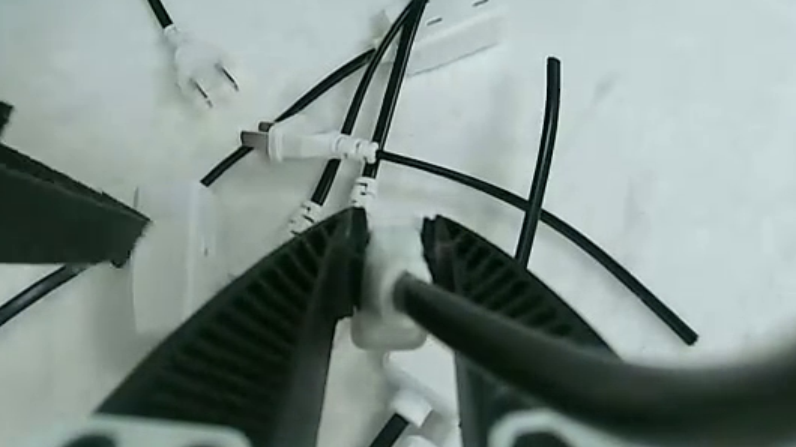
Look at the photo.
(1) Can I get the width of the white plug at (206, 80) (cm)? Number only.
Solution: 1.9
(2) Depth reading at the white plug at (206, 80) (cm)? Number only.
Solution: 28.4
